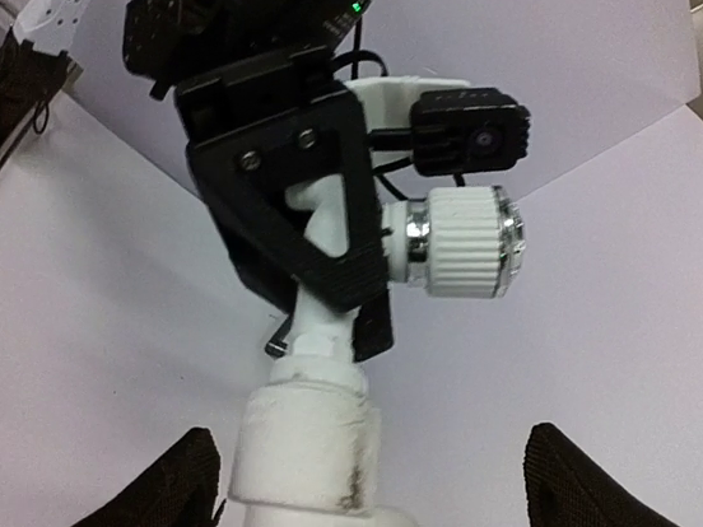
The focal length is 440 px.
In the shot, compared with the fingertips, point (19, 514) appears lower.
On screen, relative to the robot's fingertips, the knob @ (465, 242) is higher.
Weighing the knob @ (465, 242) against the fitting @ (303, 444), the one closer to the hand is the fitting.
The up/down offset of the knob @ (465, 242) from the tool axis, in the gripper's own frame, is 2.6 cm up.
